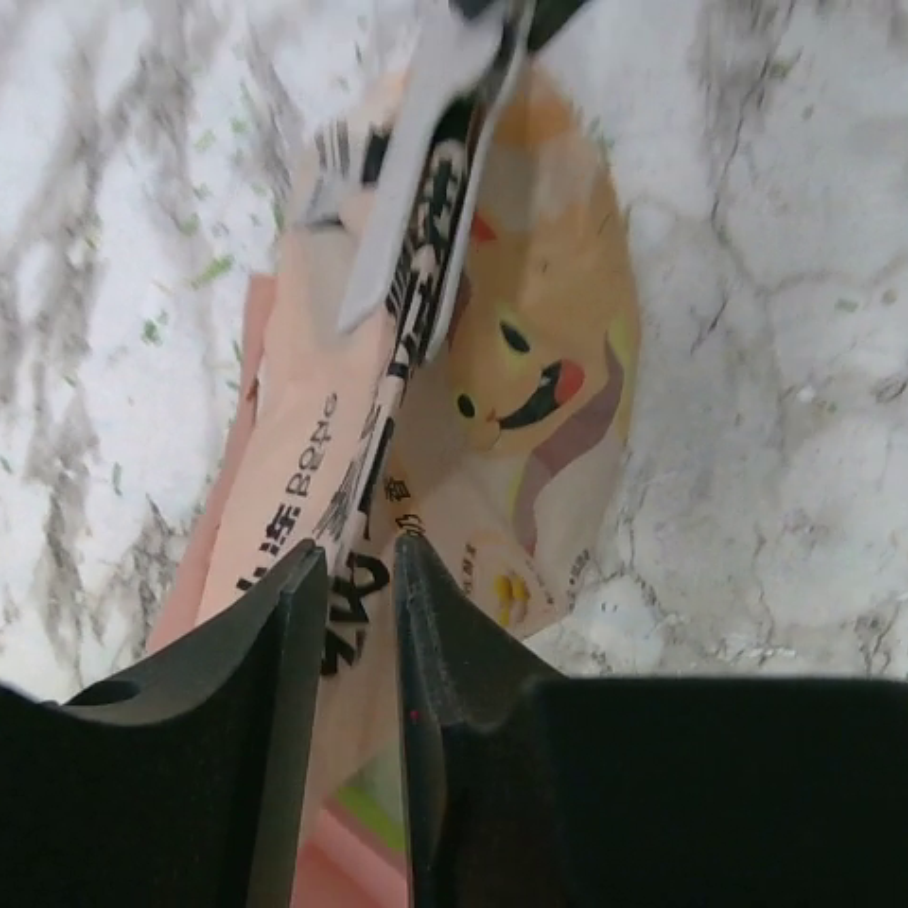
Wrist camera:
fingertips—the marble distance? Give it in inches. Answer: 13 inches
